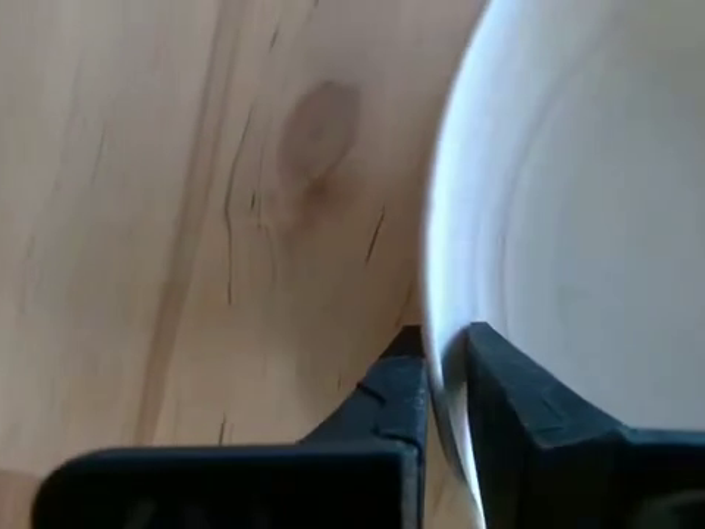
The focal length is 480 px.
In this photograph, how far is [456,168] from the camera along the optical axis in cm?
10.8

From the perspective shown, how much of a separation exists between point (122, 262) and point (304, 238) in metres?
0.04

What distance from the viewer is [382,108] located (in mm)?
117

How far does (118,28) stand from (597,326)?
137 mm

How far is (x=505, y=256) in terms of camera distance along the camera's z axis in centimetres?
11.4

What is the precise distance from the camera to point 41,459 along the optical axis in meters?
0.13

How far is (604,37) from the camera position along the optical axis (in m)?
0.11

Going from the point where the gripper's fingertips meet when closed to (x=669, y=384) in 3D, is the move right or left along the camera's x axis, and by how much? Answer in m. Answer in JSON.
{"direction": "right", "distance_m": 0.060}

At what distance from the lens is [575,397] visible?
6.7 cm

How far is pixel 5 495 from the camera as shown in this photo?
0.426 ft

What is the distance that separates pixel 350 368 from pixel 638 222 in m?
0.08

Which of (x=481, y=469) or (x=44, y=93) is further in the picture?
(x=44, y=93)

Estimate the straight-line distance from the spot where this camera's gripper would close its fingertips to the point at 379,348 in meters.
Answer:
0.02

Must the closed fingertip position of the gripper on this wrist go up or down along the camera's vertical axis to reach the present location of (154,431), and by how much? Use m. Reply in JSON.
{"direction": "down", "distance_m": 0.024}

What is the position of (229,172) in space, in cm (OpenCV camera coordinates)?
(-3.0, -2.2, 12.0)

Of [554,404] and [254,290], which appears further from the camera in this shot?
[254,290]

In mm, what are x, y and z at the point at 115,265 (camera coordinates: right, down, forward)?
(-58, 0, 123)

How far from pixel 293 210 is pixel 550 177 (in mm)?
64

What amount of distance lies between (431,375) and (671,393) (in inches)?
2.83

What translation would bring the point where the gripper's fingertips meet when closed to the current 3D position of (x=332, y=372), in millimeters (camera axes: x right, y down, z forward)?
(-26, 9, 16)

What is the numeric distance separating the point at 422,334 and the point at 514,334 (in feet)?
0.11

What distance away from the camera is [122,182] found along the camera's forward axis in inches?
4.77

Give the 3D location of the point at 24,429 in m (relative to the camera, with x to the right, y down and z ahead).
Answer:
(-0.083, 0.042, 0.128)

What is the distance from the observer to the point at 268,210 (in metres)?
0.12
